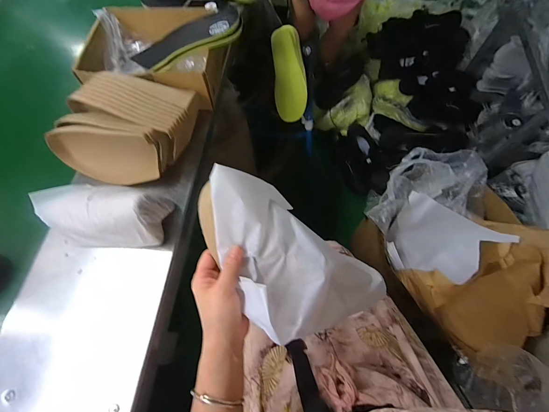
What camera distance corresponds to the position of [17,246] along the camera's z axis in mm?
1088

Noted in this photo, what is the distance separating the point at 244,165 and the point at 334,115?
0.70 m

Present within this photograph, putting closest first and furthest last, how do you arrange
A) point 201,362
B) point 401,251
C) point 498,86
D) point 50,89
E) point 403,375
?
point 201,362 → point 403,375 → point 401,251 → point 50,89 → point 498,86

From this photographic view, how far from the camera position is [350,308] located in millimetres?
417

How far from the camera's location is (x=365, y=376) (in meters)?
0.44

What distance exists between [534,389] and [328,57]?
1324 mm

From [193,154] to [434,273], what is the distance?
1.980 feet

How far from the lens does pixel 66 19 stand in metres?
0.92

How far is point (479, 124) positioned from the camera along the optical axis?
1230mm

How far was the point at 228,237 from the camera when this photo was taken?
36.1cm

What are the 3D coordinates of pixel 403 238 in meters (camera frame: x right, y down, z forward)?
(0.388, 0.098, 0.859)

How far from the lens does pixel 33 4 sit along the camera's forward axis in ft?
2.79

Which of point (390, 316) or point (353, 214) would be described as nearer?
point (390, 316)

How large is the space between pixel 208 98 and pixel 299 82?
40.9cm

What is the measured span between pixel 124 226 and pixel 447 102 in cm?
134.5

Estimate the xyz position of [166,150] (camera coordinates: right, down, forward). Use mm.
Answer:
(-206, -107, 546)

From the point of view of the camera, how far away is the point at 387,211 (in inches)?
32.77

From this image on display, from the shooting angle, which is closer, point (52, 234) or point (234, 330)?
point (234, 330)

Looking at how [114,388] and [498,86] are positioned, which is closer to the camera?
[114,388]

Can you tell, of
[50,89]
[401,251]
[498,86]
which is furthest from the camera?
[498,86]

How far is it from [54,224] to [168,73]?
1.147 feet

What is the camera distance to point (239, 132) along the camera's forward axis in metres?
0.88

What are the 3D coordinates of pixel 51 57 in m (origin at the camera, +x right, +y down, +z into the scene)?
(-0.729, -0.485, 0.934)
